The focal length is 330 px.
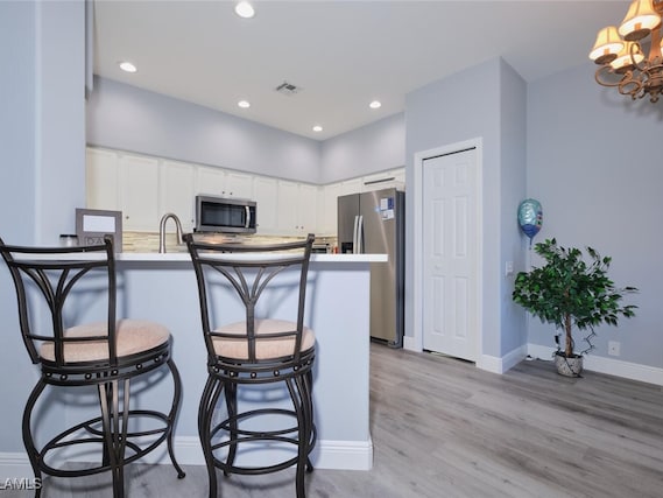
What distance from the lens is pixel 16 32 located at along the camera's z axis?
1.64 m

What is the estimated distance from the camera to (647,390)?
8.58ft

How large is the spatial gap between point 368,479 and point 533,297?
88.4 inches

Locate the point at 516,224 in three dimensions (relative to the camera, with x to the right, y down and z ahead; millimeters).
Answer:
(1853, -244, 3307)

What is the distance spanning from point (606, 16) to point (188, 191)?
4361mm

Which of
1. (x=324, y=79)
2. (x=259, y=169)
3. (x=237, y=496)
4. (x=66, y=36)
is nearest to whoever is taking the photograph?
(x=237, y=496)

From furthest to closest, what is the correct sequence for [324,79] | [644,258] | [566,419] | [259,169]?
[259,169], [324,79], [644,258], [566,419]

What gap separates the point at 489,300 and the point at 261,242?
316cm

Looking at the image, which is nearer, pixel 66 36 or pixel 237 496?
pixel 237 496

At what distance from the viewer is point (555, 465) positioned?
1.69 meters

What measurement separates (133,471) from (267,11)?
3.07m

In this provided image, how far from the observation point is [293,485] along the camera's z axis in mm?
1544

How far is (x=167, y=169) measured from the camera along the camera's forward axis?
403 cm

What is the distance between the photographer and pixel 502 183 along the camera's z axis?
3.06 metres

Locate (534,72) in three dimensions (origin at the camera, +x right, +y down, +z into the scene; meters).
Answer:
(2.03, -1.76, 3.31)

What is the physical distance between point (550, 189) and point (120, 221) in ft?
12.2

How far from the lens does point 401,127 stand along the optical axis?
4.41m

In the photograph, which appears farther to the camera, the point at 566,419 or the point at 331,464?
the point at 566,419

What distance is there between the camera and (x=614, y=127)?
297cm

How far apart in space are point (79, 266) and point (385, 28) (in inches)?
108

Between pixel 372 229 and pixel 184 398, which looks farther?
pixel 372 229

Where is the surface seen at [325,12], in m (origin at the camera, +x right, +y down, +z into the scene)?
(-0.04, -1.79, 2.52)

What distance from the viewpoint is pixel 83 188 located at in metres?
1.87
